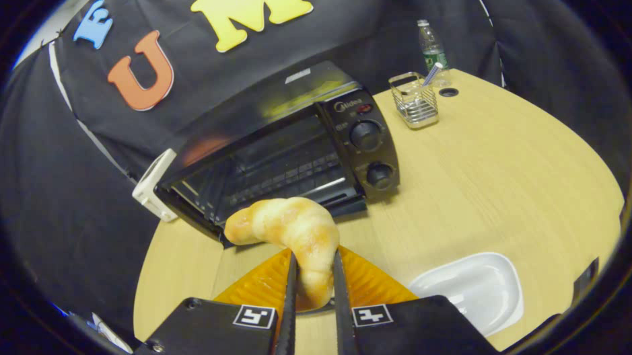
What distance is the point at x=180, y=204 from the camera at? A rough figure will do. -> 30 centimeters
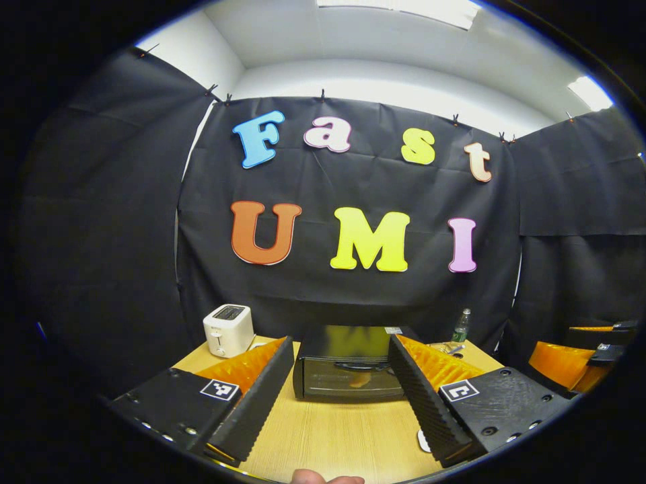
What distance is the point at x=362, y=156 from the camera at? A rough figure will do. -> 86 centimeters
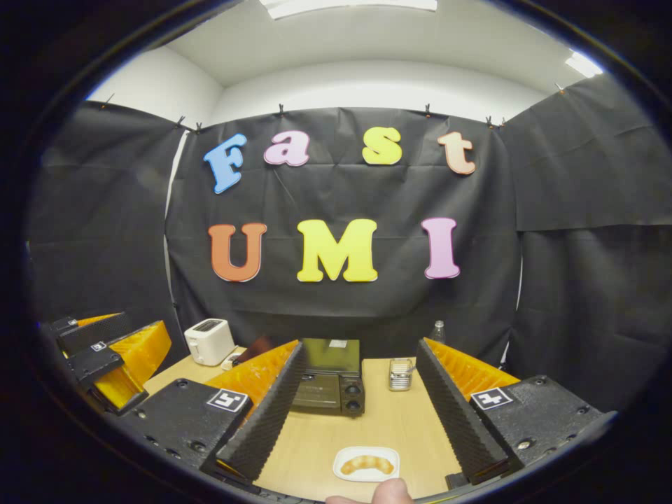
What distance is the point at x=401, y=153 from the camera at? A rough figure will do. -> 102 centimeters
